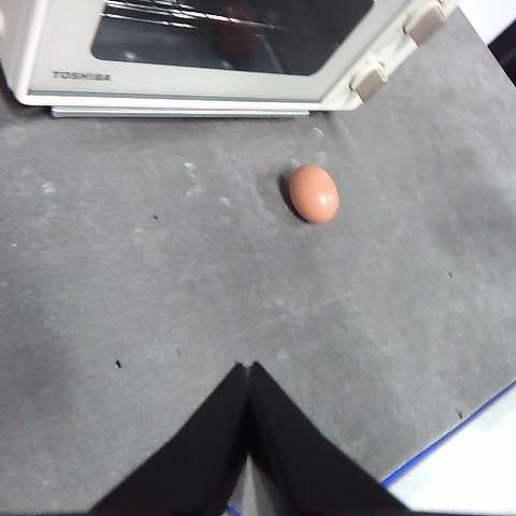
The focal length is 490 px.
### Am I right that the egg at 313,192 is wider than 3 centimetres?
Yes.

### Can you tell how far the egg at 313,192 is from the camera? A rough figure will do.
Depth: 18 inches.

